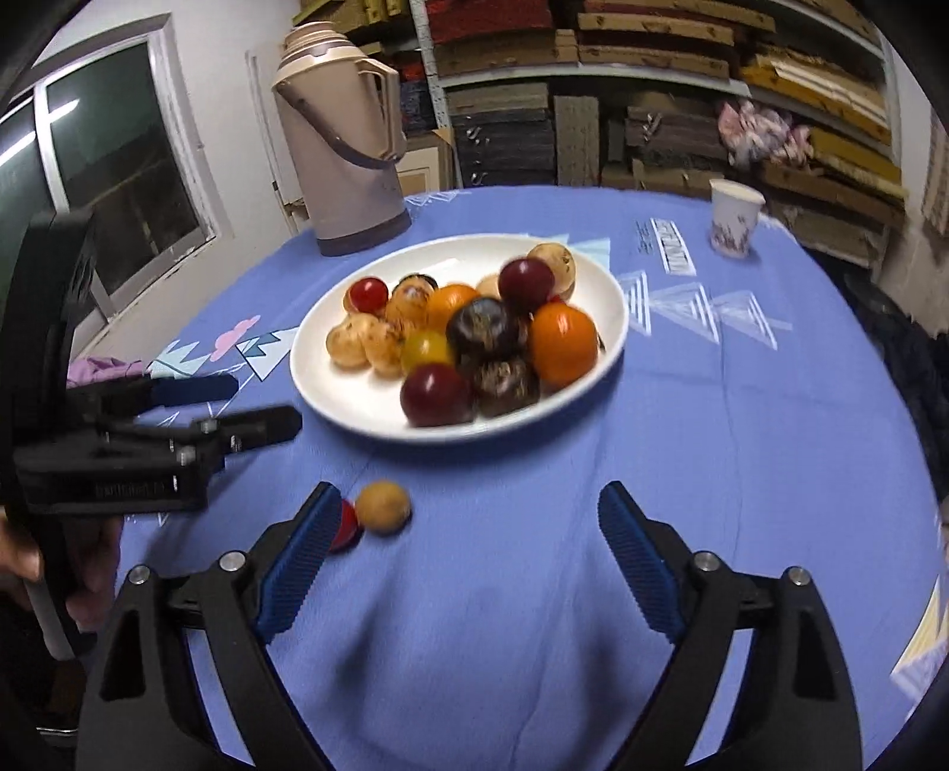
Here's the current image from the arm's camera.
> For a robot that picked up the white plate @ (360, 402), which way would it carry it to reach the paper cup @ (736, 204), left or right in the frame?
right
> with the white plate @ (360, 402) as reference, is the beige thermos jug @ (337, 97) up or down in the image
up
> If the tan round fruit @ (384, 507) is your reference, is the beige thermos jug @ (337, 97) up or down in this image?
up
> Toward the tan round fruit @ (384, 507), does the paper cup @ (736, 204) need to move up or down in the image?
down
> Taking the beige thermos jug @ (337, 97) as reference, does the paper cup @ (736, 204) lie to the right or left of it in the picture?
right
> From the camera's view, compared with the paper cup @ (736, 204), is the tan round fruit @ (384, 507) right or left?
left
